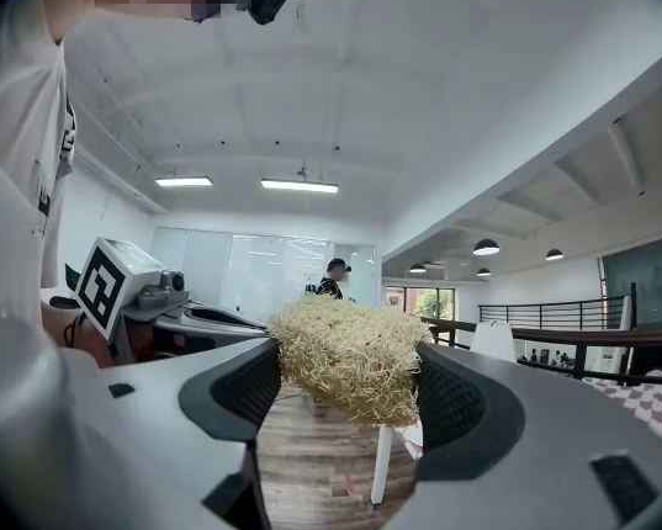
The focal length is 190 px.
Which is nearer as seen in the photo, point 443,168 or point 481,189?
point 481,189

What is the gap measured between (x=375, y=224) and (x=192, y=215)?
169.26 inches

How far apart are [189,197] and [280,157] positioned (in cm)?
273.6

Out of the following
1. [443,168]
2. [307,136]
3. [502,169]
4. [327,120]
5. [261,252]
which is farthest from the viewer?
[261,252]

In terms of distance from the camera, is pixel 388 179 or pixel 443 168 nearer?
pixel 443 168

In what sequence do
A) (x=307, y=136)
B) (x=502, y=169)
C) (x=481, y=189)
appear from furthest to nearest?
(x=307, y=136) → (x=481, y=189) → (x=502, y=169)

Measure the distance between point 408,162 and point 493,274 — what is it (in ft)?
21.213

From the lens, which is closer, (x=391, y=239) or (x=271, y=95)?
(x=271, y=95)

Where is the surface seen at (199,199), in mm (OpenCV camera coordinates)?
(-3191, -1526, 3867)

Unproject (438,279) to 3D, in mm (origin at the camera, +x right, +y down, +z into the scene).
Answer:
(4109, 586, 6469)

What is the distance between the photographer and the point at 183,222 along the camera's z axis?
3.807 metres

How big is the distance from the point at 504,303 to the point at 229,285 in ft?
29.266

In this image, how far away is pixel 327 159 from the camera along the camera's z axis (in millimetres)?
2996

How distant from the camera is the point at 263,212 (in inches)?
155.34

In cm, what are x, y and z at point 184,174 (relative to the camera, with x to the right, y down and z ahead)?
(-350.0, -205.6, 353.4)

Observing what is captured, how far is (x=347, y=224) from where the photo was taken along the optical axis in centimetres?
402.8

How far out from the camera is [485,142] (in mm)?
1152

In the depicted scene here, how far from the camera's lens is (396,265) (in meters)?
6.238

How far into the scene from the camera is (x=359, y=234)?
4018mm

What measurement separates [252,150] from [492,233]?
692.8 cm

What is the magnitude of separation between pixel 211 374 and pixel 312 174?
389.4 centimetres

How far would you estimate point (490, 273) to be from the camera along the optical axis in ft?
18.578

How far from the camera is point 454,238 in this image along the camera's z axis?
5.651m
